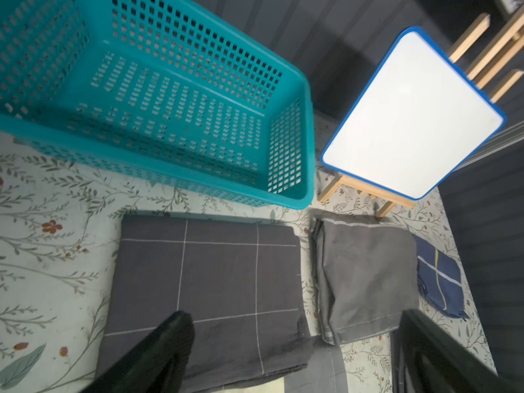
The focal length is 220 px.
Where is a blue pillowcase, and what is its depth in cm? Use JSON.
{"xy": [439, 283], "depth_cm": 56.1}
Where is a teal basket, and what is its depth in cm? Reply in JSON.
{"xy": [134, 87], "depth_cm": 33.1}
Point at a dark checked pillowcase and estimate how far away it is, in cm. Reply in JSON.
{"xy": [221, 271], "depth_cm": 29.7}
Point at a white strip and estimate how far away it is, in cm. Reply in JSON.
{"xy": [420, 258], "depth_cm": 53.0}
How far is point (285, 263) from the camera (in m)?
0.346
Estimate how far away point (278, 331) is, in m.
0.306
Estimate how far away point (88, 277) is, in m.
0.237
